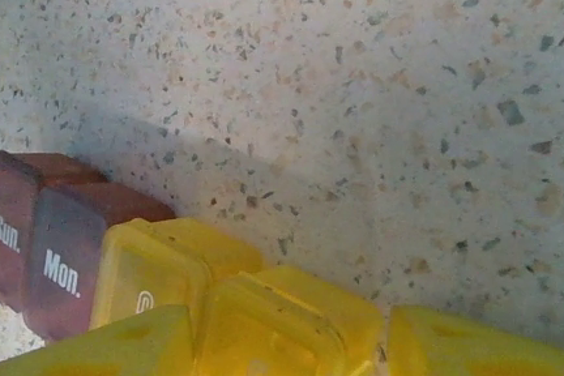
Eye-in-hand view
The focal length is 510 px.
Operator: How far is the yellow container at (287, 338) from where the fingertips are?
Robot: roughly 0.7 centimeters
